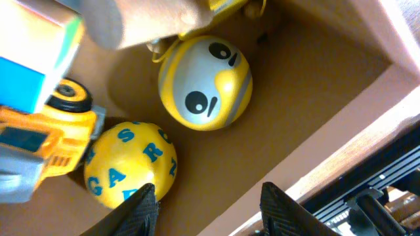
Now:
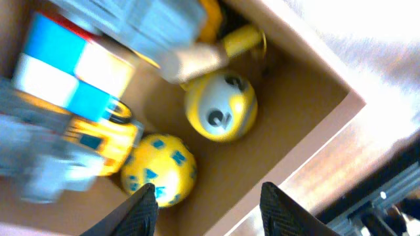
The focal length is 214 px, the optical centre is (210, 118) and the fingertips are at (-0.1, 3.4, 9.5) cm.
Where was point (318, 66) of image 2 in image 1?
[341, 25]
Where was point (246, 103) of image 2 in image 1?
[237, 82]
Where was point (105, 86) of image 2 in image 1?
[34, 63]
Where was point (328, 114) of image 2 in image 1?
[354, 98]
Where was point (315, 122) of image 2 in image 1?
[335, 109]
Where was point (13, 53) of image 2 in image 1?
out of view
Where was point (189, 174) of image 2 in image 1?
[167, 170]
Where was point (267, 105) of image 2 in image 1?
[264, 84]
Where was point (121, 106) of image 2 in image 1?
[72, 86]
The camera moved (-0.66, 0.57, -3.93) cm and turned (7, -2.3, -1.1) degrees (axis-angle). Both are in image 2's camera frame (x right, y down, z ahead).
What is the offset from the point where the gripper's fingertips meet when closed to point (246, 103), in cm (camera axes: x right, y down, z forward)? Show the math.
In image 1: (237, 82)
Lens distortion: small
Corrected for the turn = (237, 82) rotated by (-7, 2.3, 1.1) degrees = (246, 109)
Parallax in y = 109 - 103 = 6 px, too small to triangulate
Depth by eye ~ 15.9 cm
Right of the camera = (x - centre x) * depth / focal length = (246 - 210) * 15.9 / 214 = 2.7 cm
Down from the camera = (y - centre y) * depth / focal length = (103 - 118) * 15.9 / 214 = -1.1 cm
Offset = (right, down, depth) - fingertips = (2.7, -1.1, 15.9) - (-0.1, 3.4, 9.5) = (2.8, -4.5, 6.4) cm
If I closed now, would that point be between the fingertips? no
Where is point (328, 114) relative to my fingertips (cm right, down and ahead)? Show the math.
In image 1: (354, 98)
Lens distortion: small
Corrected for the turn = (354, 98) rotated by (-7, 2.3, 1.1) degrees = (366, 127)
Parallax in x = 366 - 328 = 38 px
Pixels from centre = 366 - 210 = 156 px
Depth = (focal length * move right - pixels from centre * move ahead) / parallax = (214 * (-0.66) - 156 * (-3.93)) / 38 = (-141.24 - (-613.08)) / 38 = 471.84 / 38 = 12.4 cm
Right of the camera = (x - centre x) * depth / focal length = (328 - 210) * 12.4 / 214 = 6.8 cm
Down from the camera = (y - centre y) * depth / focal length = (114 - 118) * 12.4 / 214 = -0.2 cm
Offset = (right, down, depth) - fingertips = (6.8, -0.2, 12.4) - (-0.1, 3.4, 9.5) = (6.9, -3.6, 2.9) cm
If I closed now, would that point be between the fingertips? no
